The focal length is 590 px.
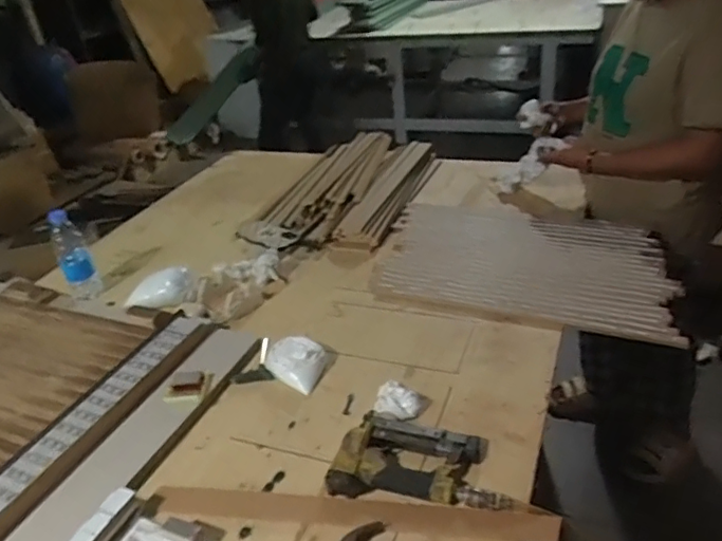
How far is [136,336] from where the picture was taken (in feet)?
3.805

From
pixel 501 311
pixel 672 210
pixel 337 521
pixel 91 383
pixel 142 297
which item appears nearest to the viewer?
pixel 337 521

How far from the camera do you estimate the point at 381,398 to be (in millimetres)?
947

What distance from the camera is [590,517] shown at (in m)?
1.587

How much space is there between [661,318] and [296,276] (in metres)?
0.760

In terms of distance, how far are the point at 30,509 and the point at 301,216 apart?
3.118 ft

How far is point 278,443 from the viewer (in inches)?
36.41

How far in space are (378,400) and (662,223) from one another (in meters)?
0.934

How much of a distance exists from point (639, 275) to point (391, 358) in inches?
21.15

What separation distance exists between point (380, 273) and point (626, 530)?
966mm

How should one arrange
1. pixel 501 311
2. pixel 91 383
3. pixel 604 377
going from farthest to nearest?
pixel 604 377
pixel 501 311
pixel 91 383

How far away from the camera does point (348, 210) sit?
1.549m

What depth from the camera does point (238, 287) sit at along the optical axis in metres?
1.328

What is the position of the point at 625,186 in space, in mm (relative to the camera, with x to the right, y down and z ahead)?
(618, -197, 1389)

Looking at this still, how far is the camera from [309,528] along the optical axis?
78.4cm

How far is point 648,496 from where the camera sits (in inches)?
65.09

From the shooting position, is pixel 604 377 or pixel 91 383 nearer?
pixel 91 383

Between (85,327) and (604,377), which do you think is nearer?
(85,327)

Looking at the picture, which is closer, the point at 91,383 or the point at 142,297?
the point at 91,383

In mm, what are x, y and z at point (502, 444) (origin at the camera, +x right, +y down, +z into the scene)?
(209, 256, 874)

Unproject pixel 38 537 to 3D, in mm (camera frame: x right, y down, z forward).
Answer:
(-437, 361, 803)

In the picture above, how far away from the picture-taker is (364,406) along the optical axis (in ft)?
3.238

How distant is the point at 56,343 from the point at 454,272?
80.8cm
